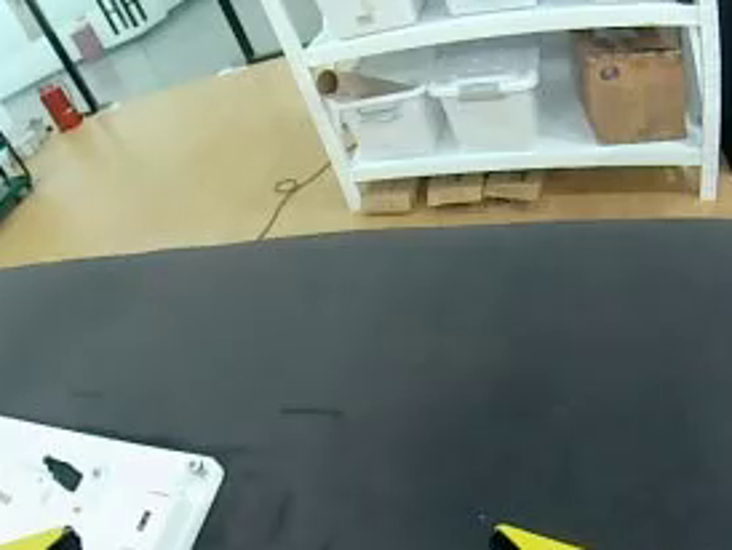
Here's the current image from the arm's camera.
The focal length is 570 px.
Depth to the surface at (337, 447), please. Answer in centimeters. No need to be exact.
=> ~33 centimeters
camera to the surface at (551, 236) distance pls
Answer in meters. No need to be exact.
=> ~0.41 meters
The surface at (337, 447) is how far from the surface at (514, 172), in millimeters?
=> ~1408 millimeters
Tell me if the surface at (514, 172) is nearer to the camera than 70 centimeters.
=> no
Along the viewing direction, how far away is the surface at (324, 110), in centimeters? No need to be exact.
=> ~155 centimeters
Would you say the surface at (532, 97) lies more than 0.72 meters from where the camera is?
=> yes
